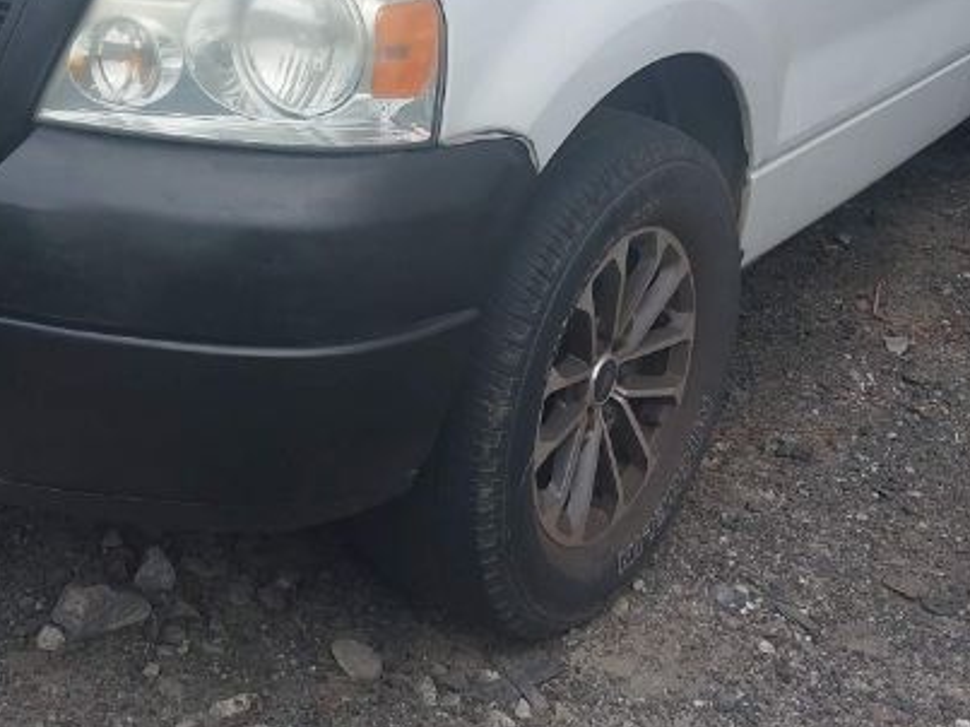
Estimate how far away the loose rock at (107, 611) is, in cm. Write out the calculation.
Edges: (51, 614), (151, 611)
Physical size ≈ 16.4 cm
Size in pixels = √((151 − 51)² + (614 − 611)²) = 100 px
Focal length ≈ 1690 px
Distance from the camera = focal length × physical size / size in pixels = 1690 × 16.4 / 100 = 277.2 cm
